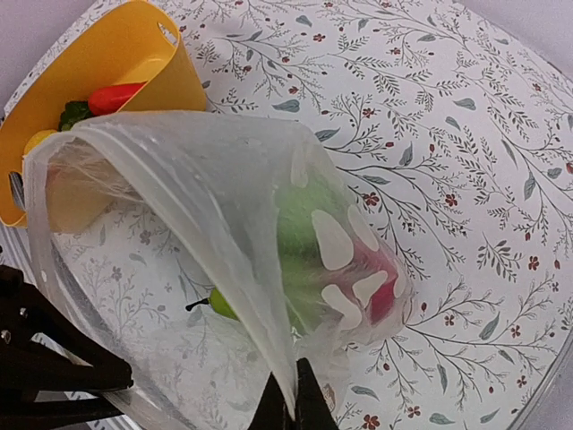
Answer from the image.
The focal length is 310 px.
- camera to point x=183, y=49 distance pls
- about 0.273 m
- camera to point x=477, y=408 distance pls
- about 0.236 m
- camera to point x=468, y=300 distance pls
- about 0.269 m
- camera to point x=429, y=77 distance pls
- about 0.337 m
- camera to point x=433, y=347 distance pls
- about 0.264 m
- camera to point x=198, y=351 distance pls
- about 0.299 m
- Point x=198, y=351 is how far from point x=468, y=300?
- about 0.292 m
